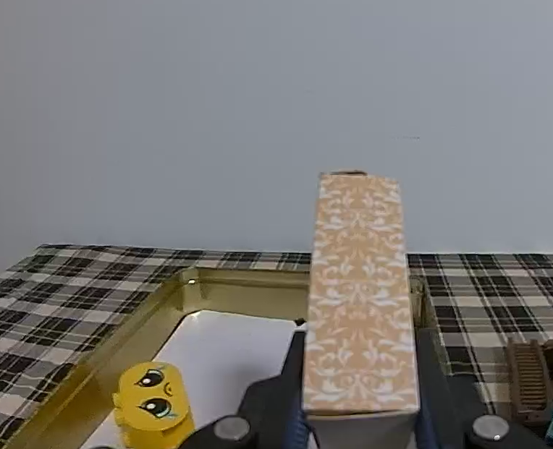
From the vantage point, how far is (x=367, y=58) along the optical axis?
445 millimetres

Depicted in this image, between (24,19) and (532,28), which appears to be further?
(24,19)

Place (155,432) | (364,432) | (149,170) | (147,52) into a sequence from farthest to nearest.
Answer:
1. (149,170)
2. (147,52)
3. (155,432)
4. (364,432)

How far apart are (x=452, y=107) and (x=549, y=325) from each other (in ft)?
0.836

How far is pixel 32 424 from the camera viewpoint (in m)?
0.173

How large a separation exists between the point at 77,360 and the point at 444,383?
0.302m

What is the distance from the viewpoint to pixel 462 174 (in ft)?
1.509

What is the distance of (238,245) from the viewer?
0.533 metres

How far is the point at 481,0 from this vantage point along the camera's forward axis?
1.310 feet

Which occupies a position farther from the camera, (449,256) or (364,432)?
(449,256)

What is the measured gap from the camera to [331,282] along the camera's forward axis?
0.349 feet

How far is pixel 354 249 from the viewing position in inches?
4.44

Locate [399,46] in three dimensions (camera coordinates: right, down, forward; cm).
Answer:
(12.6, -19.2, 43.4)

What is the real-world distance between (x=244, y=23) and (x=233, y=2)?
0.029 meters

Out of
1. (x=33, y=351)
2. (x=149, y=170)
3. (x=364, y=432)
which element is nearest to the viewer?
(x=364, y=432)

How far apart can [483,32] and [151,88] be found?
1.258ft

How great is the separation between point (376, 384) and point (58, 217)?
59.0cm

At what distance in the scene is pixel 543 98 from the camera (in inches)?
16.37

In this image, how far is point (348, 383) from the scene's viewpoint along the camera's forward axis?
88mm

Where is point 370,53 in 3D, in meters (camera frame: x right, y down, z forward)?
(0.095, -0.184, 0.443)

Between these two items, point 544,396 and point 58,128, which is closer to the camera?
point 544,396

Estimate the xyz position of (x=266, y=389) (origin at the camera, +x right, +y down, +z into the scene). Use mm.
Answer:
(-3, 36, 92)

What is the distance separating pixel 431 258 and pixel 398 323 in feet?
1.336
